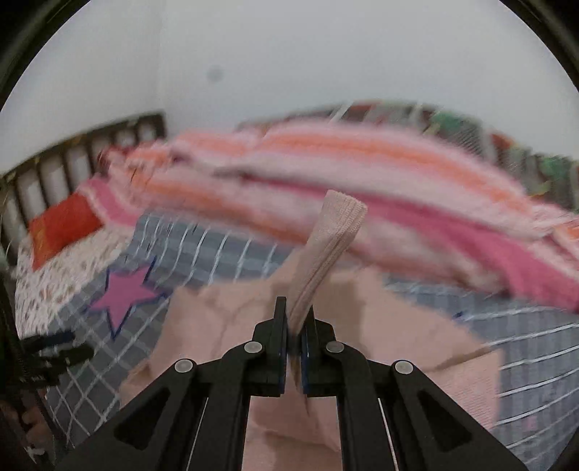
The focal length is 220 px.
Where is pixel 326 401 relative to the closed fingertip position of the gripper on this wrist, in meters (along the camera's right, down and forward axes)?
(0.030, 0.113, 0.049)

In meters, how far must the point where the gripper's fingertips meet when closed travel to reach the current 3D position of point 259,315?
0.151

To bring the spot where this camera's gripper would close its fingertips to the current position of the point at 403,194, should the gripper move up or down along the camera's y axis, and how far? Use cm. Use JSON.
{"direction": "up", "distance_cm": 10.4}

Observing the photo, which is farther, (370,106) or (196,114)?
(196,114)

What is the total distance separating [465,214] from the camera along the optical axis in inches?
8.80

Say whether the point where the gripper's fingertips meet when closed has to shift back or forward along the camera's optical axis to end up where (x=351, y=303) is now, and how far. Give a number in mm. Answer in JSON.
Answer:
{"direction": "forward", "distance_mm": 135}

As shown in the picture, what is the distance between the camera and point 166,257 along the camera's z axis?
368 mm

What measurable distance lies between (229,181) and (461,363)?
44.9cm

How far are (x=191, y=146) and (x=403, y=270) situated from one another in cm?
46.5

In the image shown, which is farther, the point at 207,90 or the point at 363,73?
the point at 207,90

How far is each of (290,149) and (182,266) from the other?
0.263 metres

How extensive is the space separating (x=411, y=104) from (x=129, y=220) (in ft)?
2.477

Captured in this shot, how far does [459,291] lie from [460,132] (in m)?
0.284

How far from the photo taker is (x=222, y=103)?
0.673 meters

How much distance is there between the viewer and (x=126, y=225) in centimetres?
48.8

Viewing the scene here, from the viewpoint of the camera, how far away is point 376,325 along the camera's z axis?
0.241 m

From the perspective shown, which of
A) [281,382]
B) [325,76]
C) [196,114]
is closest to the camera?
[281,382]

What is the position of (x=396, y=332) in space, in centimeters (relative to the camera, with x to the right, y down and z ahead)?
(12.1, 10.0, 22.9)

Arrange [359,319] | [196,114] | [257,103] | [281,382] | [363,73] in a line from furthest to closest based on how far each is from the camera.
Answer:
[196,114]
[257,103]
[363,73]
[359,319]
[281,382]

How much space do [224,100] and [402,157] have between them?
0.701 meters

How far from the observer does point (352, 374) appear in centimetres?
6.1

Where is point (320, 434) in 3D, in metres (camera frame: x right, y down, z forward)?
(0.024, 0.169, 0.149)

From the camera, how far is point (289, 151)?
319 millimetres

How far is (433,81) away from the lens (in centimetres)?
32.3

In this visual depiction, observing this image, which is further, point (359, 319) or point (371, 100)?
point (371, 100)

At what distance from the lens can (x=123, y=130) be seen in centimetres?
70.0

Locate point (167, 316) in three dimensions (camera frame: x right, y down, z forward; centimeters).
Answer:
(-17.0, 9.3, 25.7)
